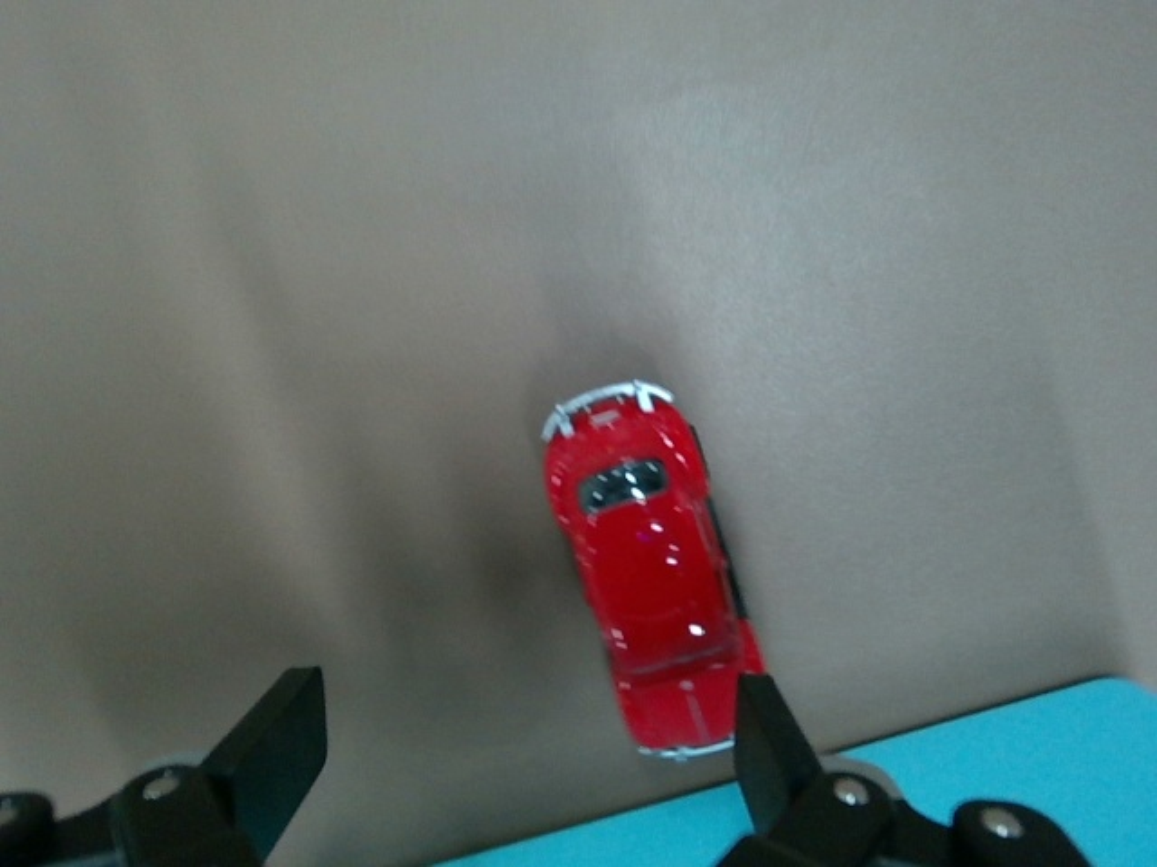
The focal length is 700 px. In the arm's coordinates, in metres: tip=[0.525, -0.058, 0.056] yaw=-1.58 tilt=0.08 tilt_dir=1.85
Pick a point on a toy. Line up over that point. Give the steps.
Toy: at (628, 488)
Spot straight below the gripper: (562, 597)
Gap right in the picture ≈ 0.021 m
Gap up in the picture ≈ 0.043 m
Picture right, in the arm's axes = (cos(yaw), sin(yaw)) = (cos(-1.58), sin(-1.58)) = (-0.009, -1.000)
Picture up, in the arm's axes = (-sin(yaw), cos(yaw)) = (1.000, -0.009)
Move = gap right × picture right + gap up × picture up = 0.021 × (-0.009, -1.000) + 0.043 × (1.000, -0.009) = (0.043, -0.021) m
Goal = tip + move = (0.525, -0.058) + (0.043, -0.021) = (0.568, -0.079) m
Distance to move = √(0.043² + (-0.021)²) = 0.048 m
Lined up before the move (within 0.02 m)? 0.048 ≥ 0.02, so no
